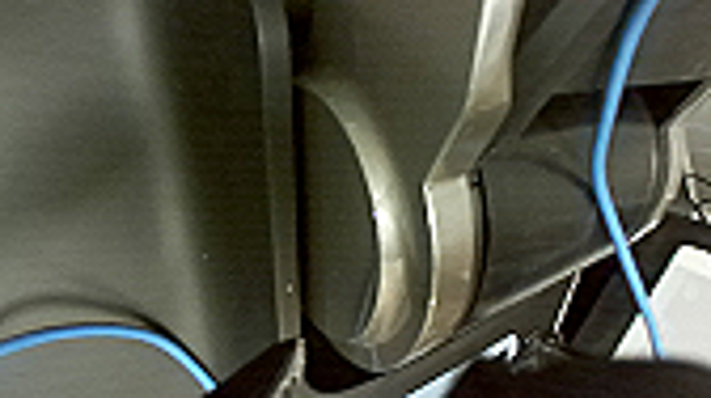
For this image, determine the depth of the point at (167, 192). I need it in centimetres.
15.4 centimetres.
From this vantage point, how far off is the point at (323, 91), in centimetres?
12.6 centimetres.
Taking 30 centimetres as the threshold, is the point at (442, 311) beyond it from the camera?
No.
